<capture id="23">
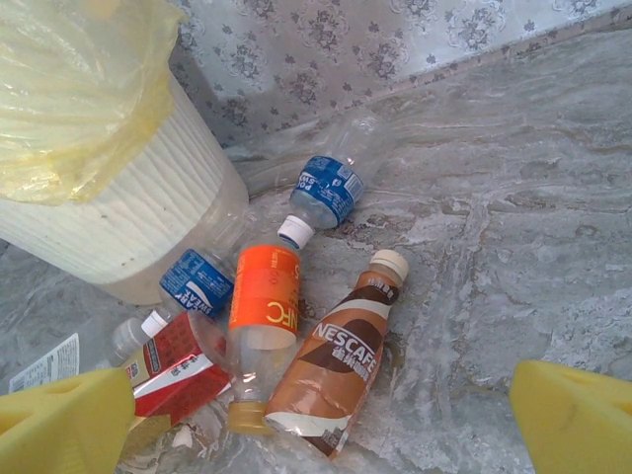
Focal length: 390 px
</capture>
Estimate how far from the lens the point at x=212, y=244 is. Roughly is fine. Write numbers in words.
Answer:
Forty-two centimetres.
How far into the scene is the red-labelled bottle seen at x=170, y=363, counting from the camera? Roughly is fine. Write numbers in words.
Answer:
Thirty centimetres.
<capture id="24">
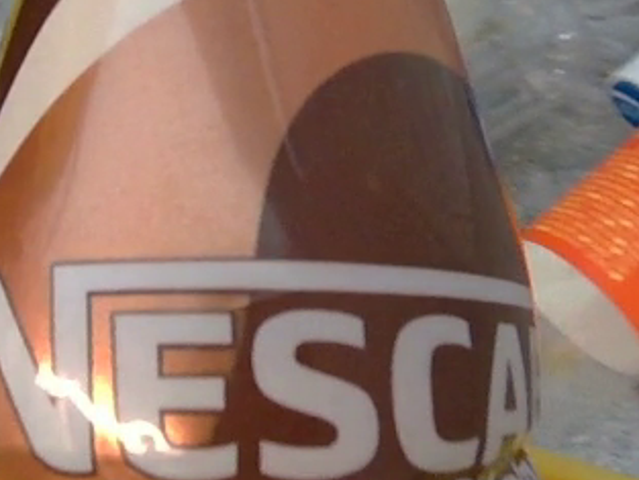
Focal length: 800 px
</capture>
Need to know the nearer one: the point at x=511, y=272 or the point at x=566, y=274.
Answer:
The point at x=511, y=272.
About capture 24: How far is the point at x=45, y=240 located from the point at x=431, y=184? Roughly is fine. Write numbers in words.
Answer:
Three centimetres.
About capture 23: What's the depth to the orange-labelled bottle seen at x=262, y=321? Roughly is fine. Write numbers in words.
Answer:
Thirty-one centimetres.
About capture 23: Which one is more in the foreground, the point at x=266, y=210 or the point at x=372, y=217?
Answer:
The point at x=372, y=217.
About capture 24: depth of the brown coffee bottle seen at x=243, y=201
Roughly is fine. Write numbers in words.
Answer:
Five centimetres.
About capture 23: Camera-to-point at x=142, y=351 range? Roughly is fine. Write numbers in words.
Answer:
Thirty-two centimetres.
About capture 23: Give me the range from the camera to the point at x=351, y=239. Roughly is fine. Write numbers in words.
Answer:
Thirty-nine centimetres.
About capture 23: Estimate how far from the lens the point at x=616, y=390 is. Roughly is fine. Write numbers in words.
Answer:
Seven centimetres.
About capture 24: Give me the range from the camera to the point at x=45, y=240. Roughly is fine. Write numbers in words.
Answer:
Five centimetres.
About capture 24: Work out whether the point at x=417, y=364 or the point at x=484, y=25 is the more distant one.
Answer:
The point at x=484, y=25.
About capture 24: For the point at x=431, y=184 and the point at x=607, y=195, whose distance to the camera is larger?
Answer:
The point at x=607, y=195.
